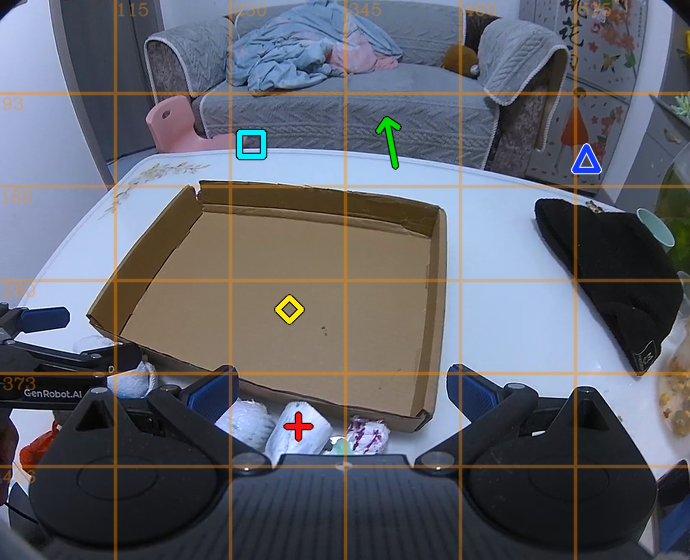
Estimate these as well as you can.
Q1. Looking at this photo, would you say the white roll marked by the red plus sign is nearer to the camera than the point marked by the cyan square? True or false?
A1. true

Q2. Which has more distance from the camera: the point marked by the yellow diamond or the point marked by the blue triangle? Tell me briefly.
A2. The point marked by the blue triangle, it's more distant.

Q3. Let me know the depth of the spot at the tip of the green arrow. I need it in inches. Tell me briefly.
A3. The depth is 40.4 inches.

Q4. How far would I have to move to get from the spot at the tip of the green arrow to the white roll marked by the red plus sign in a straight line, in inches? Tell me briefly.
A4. They're about 43.9 inches apart.

